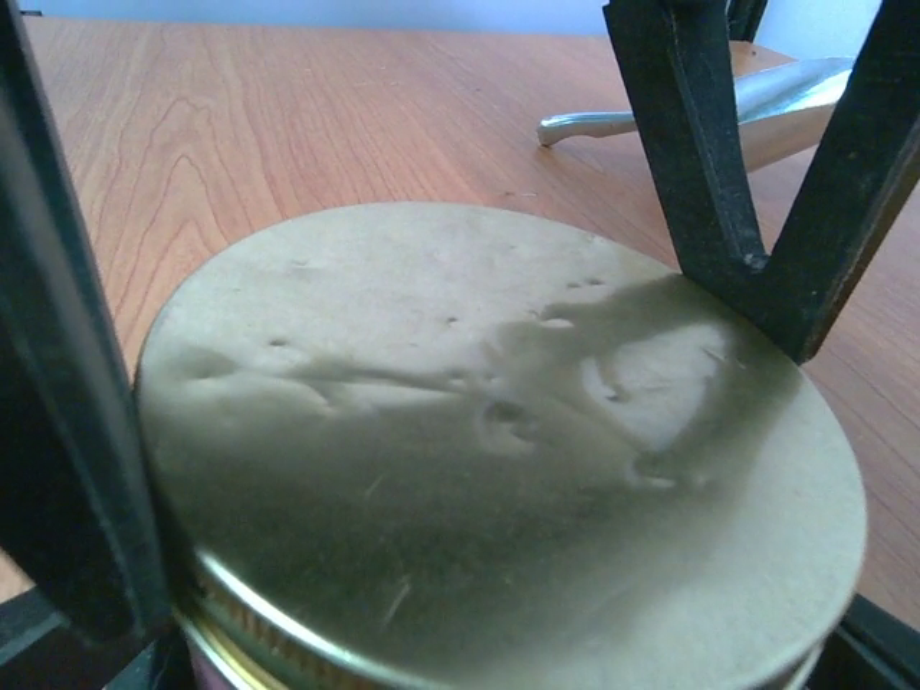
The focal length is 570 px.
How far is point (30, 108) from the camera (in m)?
0.046
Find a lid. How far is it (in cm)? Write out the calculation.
Pixel: (467, 449)
Opposite edges: (148, 443), (848, 448)
Span in pixels = sqrt((848 - 148)^2 + (448 - 443)^2) = 700 px
Real span ≈ 7.4 cm
Distance from the camera = focal length * real span / span in pixels = 570 * 7.4 / 700 = 6.0 cm
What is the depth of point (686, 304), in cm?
8.5
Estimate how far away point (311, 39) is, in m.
0.463
